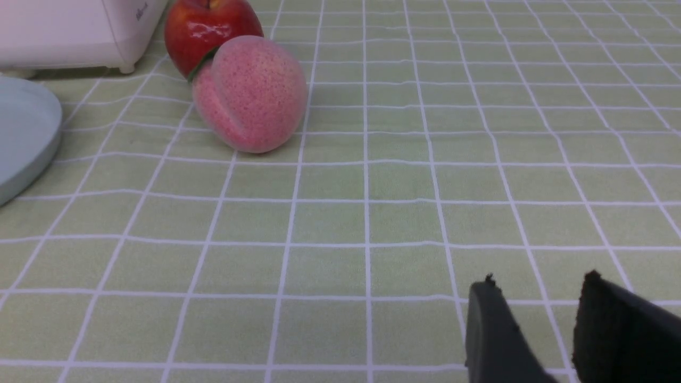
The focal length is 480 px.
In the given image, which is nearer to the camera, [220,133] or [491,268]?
[491,268]

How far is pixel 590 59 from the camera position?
0.442 meters

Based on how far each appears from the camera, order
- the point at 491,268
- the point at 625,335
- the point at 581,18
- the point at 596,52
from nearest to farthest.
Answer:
the point at 625,335 → the point at 491,268 → the point at 596,52 → the point at 581,18

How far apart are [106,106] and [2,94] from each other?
0.287 ft

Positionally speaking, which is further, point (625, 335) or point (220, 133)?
point (220, 133)

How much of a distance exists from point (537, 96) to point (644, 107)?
80 mm

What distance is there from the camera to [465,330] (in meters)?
0.235

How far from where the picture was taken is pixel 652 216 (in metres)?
0.290

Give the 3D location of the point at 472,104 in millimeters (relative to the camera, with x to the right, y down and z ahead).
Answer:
(98, -77, 389)

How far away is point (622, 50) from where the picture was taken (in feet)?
1.487

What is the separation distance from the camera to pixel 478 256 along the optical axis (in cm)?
26.9

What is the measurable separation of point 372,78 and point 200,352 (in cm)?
28.0

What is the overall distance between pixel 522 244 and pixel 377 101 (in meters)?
0.178

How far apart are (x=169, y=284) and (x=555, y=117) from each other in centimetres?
29.9

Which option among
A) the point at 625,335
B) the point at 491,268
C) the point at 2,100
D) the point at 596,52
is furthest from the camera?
the point at 596,52

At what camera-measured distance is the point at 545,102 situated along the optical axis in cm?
38.8

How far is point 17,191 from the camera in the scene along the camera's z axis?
0.306m

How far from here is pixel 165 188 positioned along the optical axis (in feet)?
1.033

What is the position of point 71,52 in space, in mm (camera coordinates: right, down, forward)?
(-228, -121, 396)

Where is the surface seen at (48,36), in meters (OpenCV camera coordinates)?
(-0.241, -0.131, 0.385)

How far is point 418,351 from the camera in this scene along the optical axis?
22.7cm

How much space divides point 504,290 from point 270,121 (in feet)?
0.575

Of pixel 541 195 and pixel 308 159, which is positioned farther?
pixel 308 159
